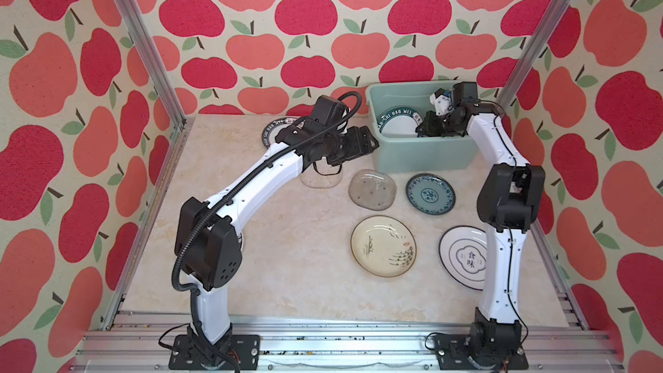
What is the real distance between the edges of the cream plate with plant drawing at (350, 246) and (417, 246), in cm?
18.3
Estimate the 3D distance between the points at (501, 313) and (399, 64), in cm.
76.4
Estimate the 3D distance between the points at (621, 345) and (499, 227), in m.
0.454
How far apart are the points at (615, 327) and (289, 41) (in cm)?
111.7
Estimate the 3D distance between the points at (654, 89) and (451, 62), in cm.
51.9
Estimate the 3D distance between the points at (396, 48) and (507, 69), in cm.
38.9
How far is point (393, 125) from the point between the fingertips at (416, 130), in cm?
8.8
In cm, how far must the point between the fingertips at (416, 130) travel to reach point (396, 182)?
17.6
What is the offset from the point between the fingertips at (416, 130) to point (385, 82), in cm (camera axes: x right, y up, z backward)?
-8.1, 17.3, -8.8
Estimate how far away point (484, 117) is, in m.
0.757
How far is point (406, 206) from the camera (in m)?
0.996
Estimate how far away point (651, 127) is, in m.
0.667
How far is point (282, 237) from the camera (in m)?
0.945
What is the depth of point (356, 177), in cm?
105.5
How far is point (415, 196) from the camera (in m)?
1.017
